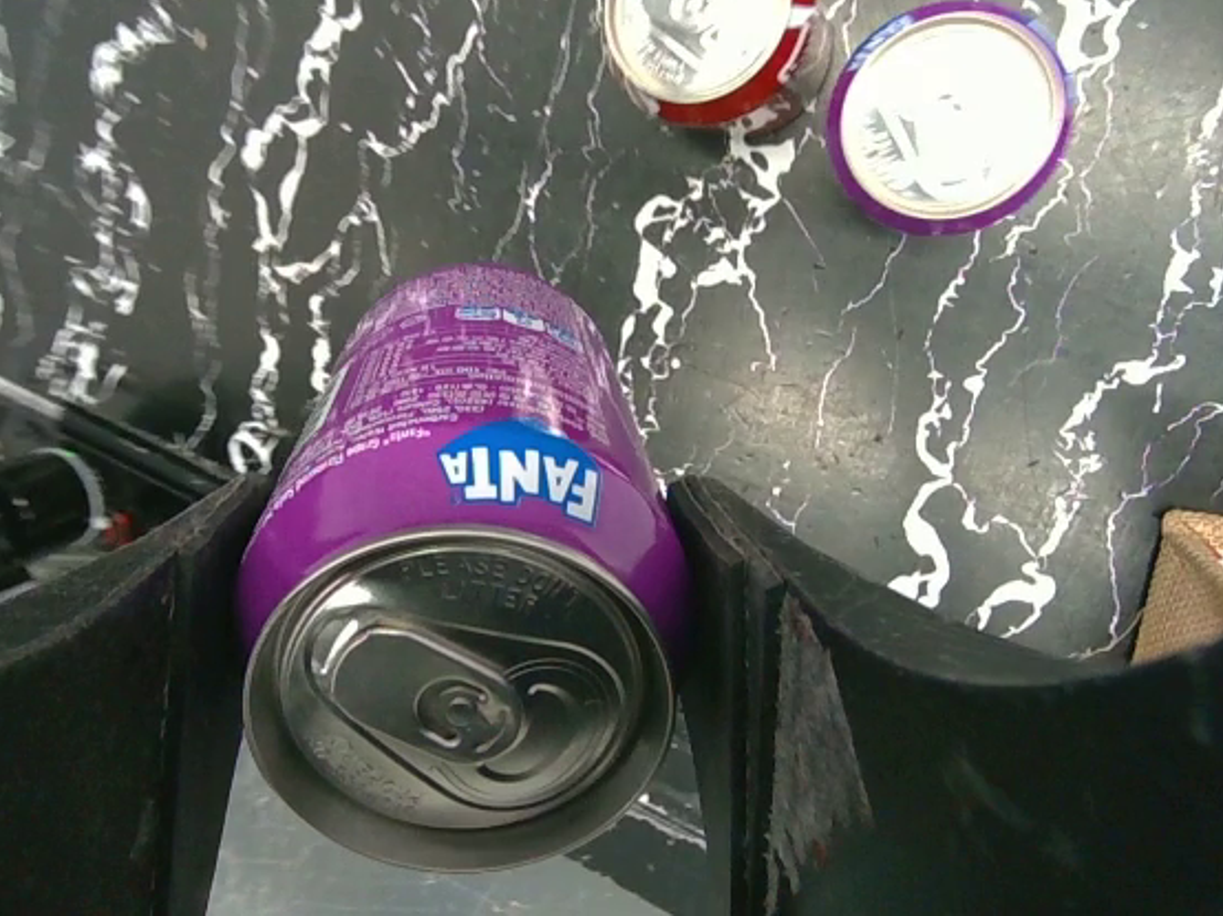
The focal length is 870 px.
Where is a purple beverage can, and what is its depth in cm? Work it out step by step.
Position in the image: (464, 590)
Edge pixels: (241, 568), (685, 568)
Span in pixels = 685 - 241 = 444 px
True span: about 5.8 cm
Distance = focal length * true span / span in pixels = 870 * 5.8 / 444 = 11.4 cm
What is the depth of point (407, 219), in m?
0.427
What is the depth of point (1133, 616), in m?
0.347
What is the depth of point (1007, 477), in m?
0.353
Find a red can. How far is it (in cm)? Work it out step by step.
Position in the image: (718, 43)
Edge pixels: (603, 15), (822, 15)
Span in pixels = 822 - 603 = 219 px
True span: about 6.4 cm
Distance = focal length * true span / span in pixels = 870 * 6.4 / 219 = 25.4 cm
